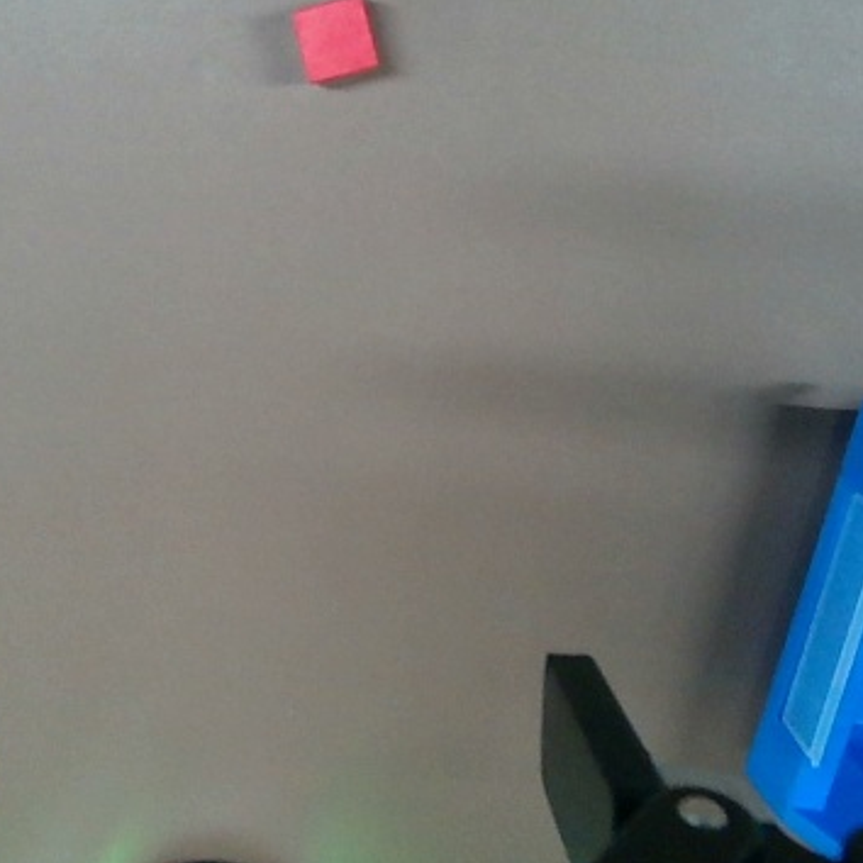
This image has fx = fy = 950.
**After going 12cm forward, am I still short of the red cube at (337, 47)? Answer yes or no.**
yes

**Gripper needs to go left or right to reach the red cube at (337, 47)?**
From what I can see, right.

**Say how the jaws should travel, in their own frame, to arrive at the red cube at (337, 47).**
Go 1.5cm to the right, 17.8cm up and 27.9cm forward.

